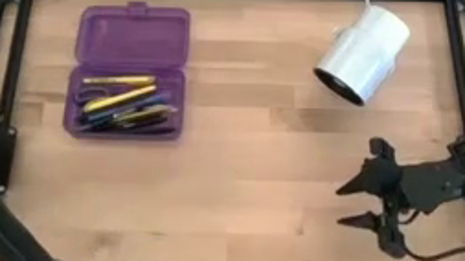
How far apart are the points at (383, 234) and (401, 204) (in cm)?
5.7
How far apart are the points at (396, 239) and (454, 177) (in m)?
0.140
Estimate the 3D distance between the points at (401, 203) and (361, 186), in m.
0.098
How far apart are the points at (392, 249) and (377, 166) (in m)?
0.117
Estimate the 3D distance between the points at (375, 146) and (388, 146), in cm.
2.3
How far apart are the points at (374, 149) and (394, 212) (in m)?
0.101
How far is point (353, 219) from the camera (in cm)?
89.6
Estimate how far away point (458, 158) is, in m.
0.791
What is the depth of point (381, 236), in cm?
83.0
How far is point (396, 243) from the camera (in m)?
0.820
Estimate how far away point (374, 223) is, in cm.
85.9
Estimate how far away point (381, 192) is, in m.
0.815
